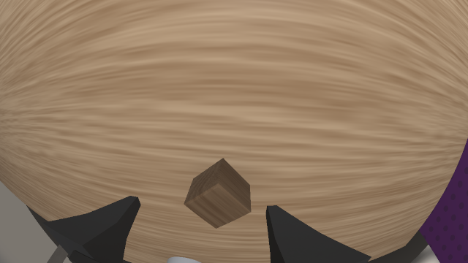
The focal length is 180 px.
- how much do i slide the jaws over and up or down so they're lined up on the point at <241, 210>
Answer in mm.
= 23 right, 20 down
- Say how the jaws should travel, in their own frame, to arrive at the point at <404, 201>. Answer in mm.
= 251 right, 77 down, 44 forward
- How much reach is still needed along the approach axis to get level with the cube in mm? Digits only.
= 18
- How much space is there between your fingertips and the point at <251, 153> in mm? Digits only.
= 59
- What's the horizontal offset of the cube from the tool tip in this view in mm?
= 9 right
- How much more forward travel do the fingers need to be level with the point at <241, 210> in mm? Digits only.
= 18
